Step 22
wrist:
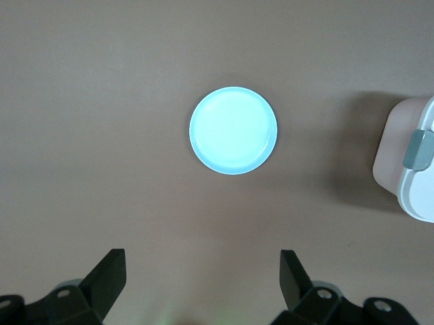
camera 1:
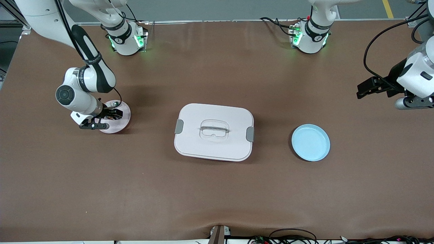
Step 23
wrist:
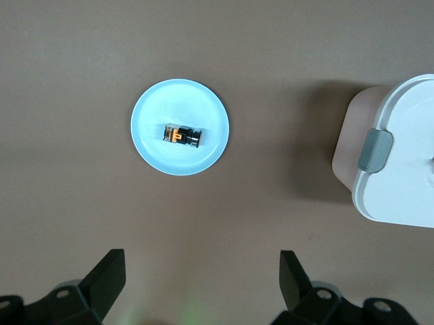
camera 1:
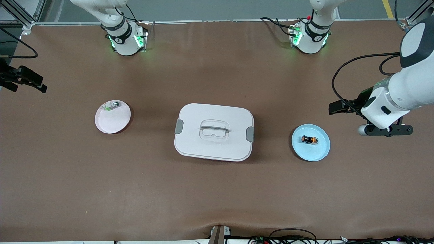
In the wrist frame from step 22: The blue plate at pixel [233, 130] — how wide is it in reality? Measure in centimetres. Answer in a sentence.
I'd say 18.6 centimetres.

